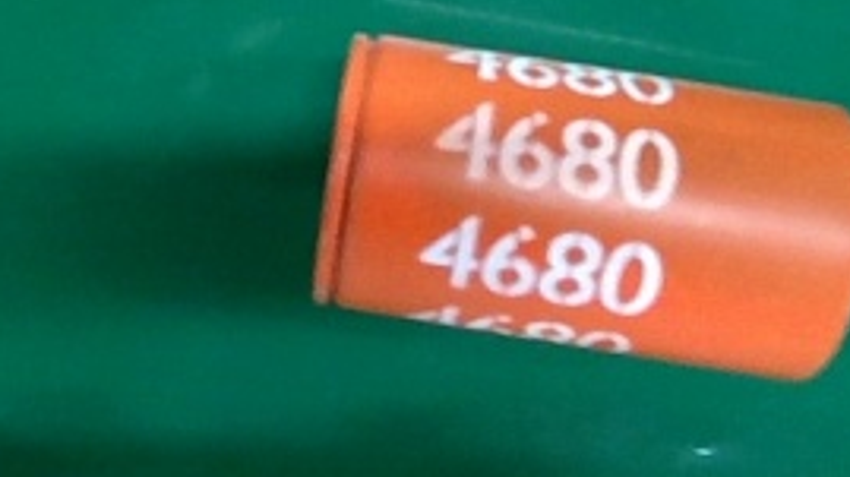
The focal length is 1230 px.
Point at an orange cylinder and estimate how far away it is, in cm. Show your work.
Pixel: (595, 210)
Opposite edges: (577, 343), (620, 75)
Size in the image = √((620 - 577)² + (343 - 75)²) = 271 px
Real size ≈ 4.1 cm
Depth = focal length × real size / size in the image = 1230 × 4.1 / 271 = 18.6 cm
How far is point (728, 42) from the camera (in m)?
0.21
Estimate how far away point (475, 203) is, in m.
0.18
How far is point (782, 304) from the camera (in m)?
0.18
